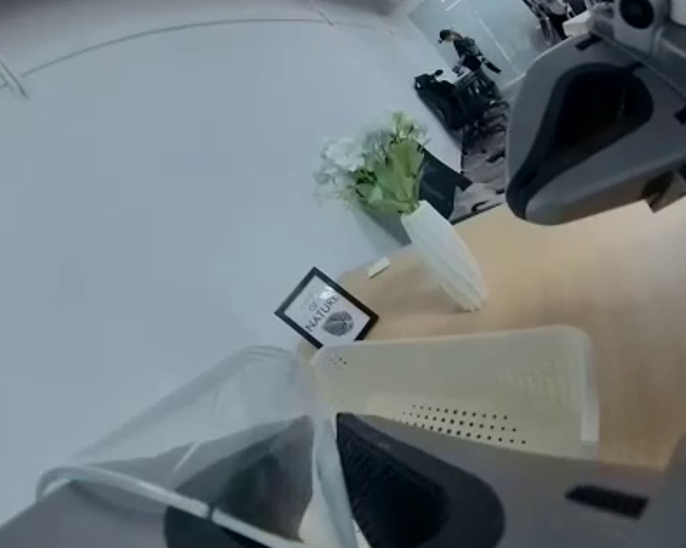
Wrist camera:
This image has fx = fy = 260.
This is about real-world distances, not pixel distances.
**Question:** Quick check: how far is point column 82, row 308 from point column 377, row 241?
**Answer:** roughly 45.6 inches

**Question:** Which of point column 521, row 274 and point column 219, row 126 is the camera farther from?
**Answer:** point column 219, row 126

**Question:** Depth-wise, which is further back, point column 82, row 308 or point column 377, row 241?
**Answer:** point column 377, row 241

**Question:** Looking at this photo, what's the depth of point column 325, row 77?
**Answer:** roughly 56.3 inches

**Question:** Depth-wise, point column 533, row 308 or point column 452, row 138: which comes first?
**Answer:** point column 533, row 308

